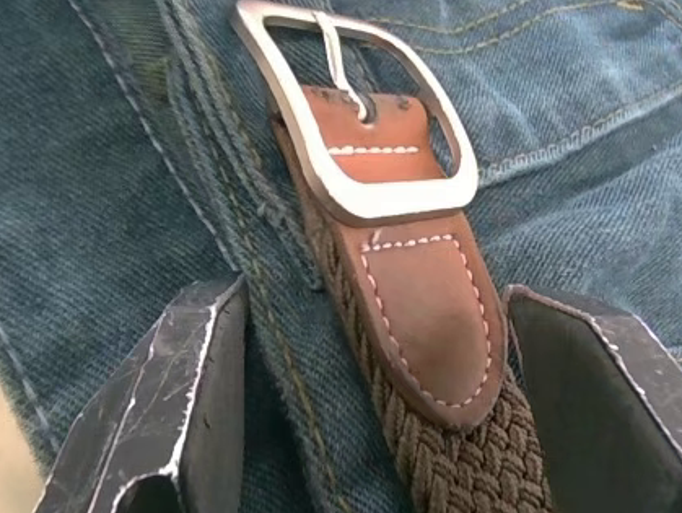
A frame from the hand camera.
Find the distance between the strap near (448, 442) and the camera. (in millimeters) 99
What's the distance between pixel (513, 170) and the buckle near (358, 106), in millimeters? 39
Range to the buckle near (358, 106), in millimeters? 114
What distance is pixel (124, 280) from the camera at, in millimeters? 101
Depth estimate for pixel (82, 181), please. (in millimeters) 104
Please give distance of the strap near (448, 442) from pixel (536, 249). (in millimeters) 47
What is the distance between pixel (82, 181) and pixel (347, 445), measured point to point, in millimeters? 60
